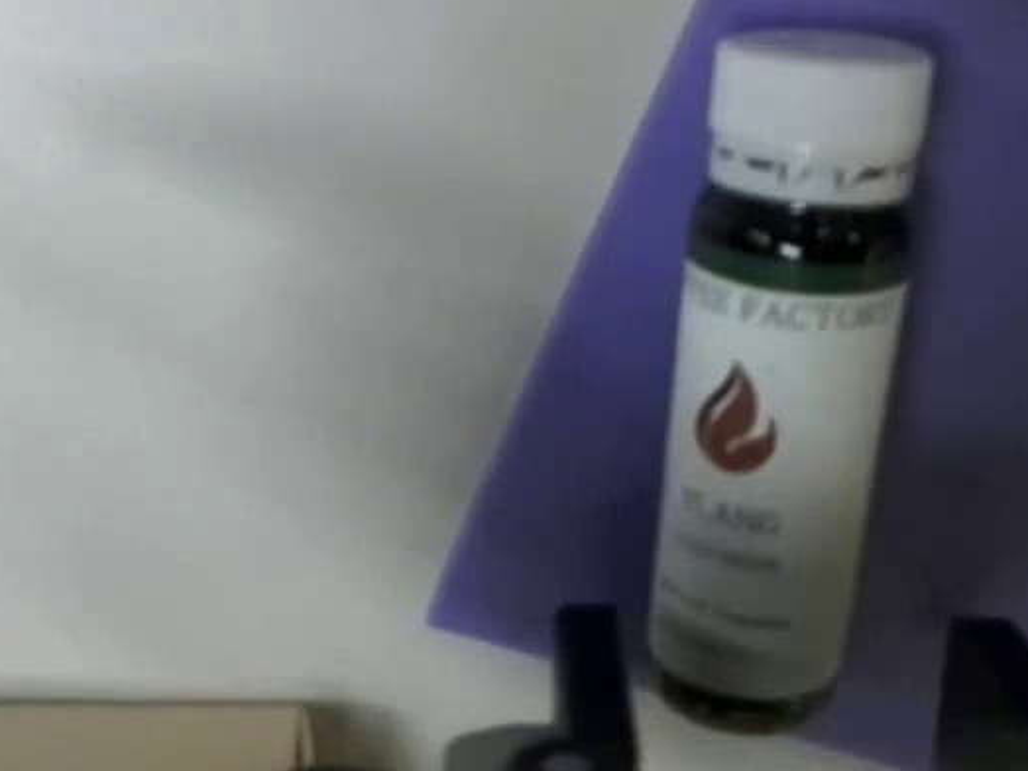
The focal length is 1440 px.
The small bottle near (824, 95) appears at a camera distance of one hundred forty-six millimetres.
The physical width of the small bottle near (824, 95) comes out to twenty-four millimetres.
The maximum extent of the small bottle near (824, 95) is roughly eighty millimetres.
